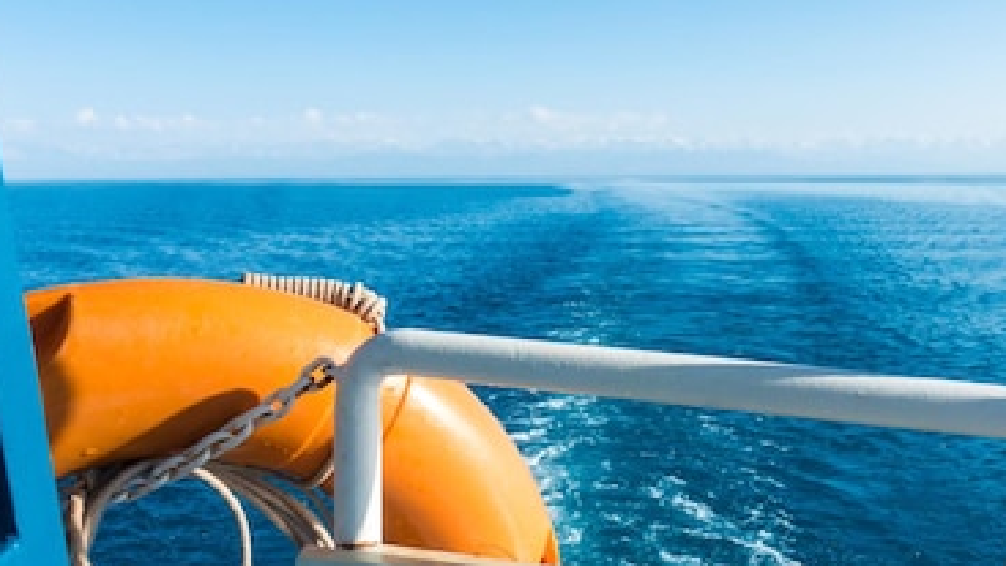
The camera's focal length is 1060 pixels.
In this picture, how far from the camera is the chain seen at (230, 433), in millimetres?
771
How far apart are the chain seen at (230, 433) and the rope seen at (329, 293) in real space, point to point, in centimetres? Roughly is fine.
20
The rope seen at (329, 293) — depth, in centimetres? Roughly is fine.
94
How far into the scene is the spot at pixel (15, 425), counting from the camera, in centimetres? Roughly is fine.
57
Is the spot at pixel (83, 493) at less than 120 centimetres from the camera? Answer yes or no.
Yes
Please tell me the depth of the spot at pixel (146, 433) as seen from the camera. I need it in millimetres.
817
